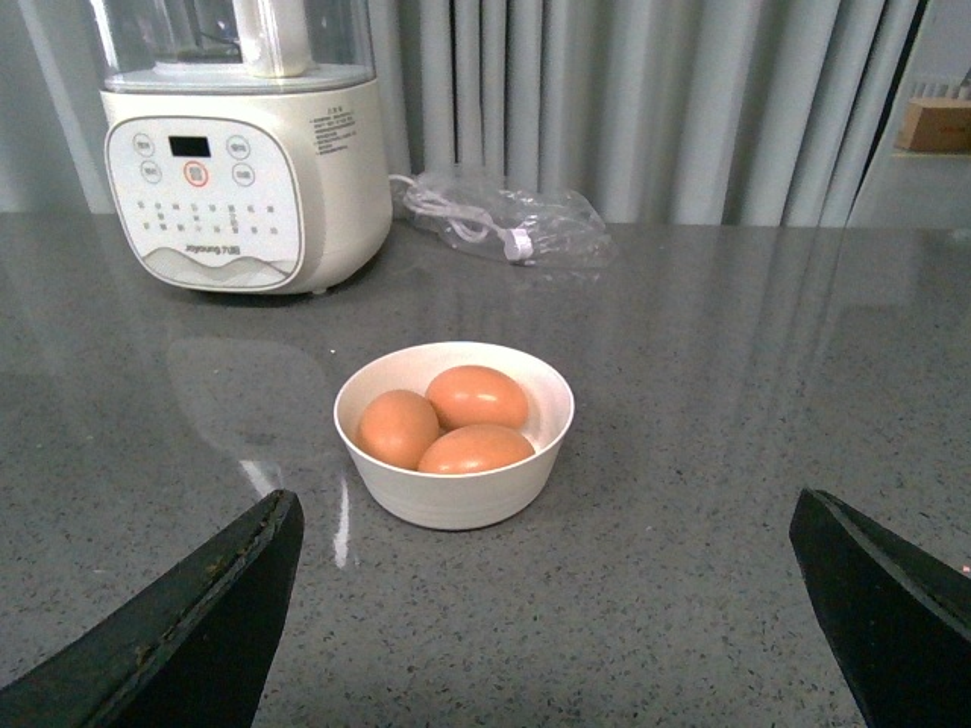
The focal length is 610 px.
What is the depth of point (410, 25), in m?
0.63
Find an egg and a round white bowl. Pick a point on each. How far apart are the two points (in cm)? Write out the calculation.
Egg: pixel (474, 448), depth ≈ 27.5 cm
Round white bowl: pixel (477, 499), depth ≈ 27.0 cm
Offset in the image plane ≈ 2.2 cm
Depth offset = 27.5 − 27.0 = 0.5 cm
Total distance = √(offset in the image plane² + depth offset²) = √(2.2² + 0.5²) = 2.3 cm
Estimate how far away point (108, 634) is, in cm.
6.8
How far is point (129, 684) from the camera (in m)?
0.06
